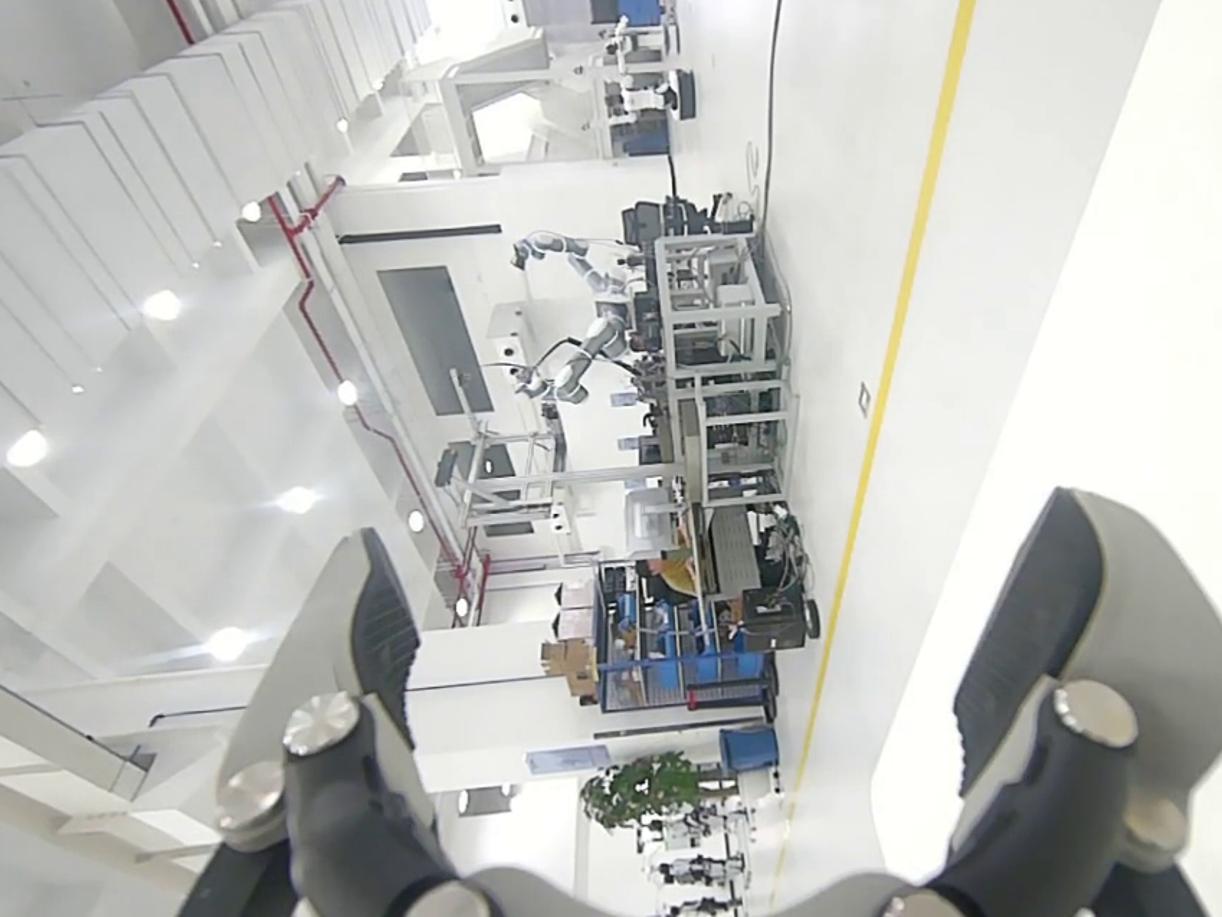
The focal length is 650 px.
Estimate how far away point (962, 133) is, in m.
1.82
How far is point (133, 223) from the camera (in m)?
3.95
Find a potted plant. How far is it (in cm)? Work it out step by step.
Position in the image: (659, 782)
Endpoints: (583, 808), (700, 770)
Apparent span = √((700 − 583)² + (808 − 770)²) = 123 px
Real span ≈ 116.7 cm
Distance = focal length × real span ÷ apparent span = 650 × 116.7 ÷ 123 = 616.7 cm
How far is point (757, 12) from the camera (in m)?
3.90
